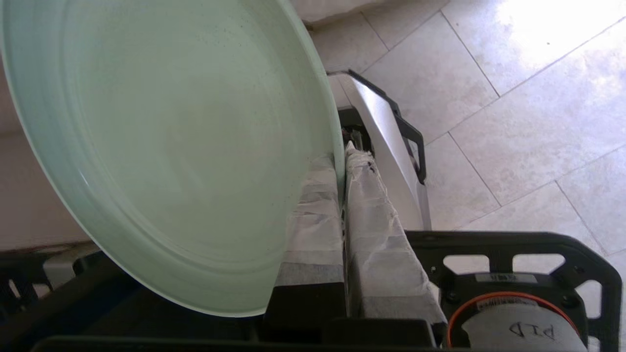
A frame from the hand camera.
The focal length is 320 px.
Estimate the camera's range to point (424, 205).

36.6 inches.

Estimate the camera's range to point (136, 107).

7.5 inches.

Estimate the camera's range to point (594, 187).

39.1 inches.

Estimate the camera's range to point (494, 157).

40.8 inches.

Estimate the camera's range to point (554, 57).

34.9 inches.

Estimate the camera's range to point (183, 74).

6.9 inches.

